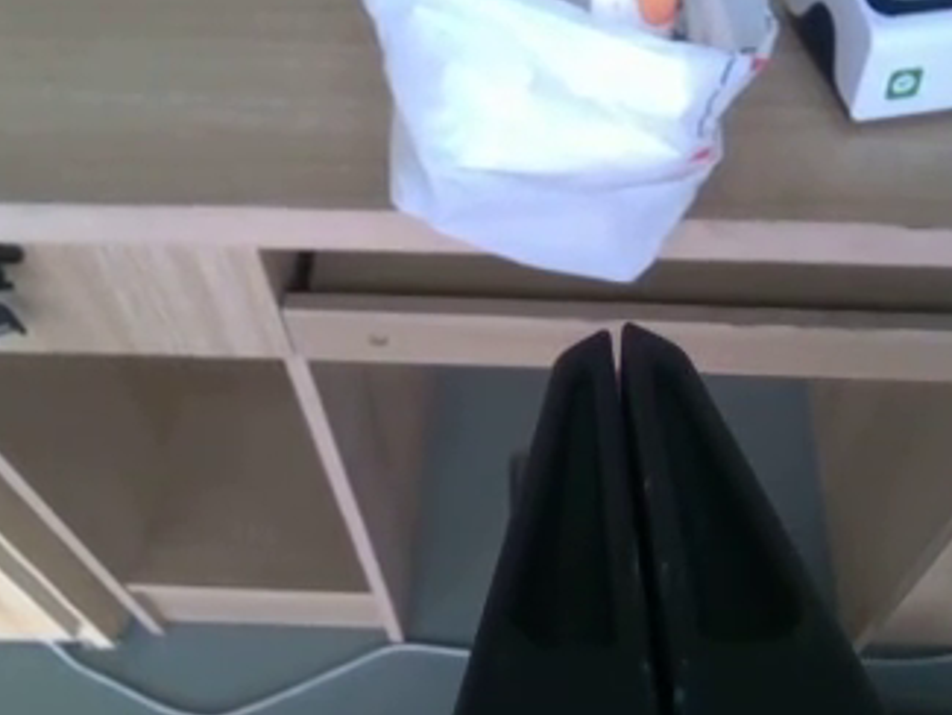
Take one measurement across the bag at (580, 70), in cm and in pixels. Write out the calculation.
Real size ≈ 16.6 cm
Endpoints: (385, 70), (757, 70)
Apparent size = 757 − 385 = 372 px
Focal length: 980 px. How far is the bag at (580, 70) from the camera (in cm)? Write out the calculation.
Distance from the camera = focal length × real size / apparent size = 980 × 16.6 / 372 = 43.7 cm
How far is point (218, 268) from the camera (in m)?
0.563
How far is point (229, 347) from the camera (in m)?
0.630
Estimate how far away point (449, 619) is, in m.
1.156
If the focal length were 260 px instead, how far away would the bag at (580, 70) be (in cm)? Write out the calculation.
Distance from the camera = focal length × real size / apparent size = 260 × 16.6 / 372 = 11.6 cm
